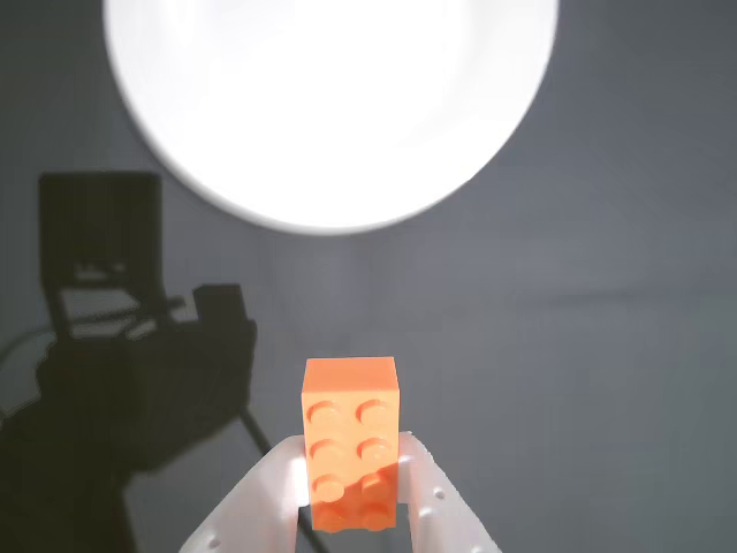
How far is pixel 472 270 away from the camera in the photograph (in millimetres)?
195

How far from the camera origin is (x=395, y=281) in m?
0.196

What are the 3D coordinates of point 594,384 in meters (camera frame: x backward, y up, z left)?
(-0.194, -0.040, -0.125)

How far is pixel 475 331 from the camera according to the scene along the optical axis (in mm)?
195

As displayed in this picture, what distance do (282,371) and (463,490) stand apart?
10.6cm

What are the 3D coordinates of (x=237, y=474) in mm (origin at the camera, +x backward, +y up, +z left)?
(-198, -85, 49)

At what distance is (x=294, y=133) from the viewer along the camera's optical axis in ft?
0.624

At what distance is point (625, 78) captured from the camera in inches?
7.55

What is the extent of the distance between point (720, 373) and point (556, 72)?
0.167 m

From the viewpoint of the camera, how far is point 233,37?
0.191 metres

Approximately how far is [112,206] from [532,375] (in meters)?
0.221

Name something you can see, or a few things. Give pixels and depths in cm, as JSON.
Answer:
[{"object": "plate", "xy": [335, 104], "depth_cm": 19.0}]

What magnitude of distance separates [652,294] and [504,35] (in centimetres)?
13.9

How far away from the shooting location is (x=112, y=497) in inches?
7.82

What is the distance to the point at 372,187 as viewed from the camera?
182 millimetres
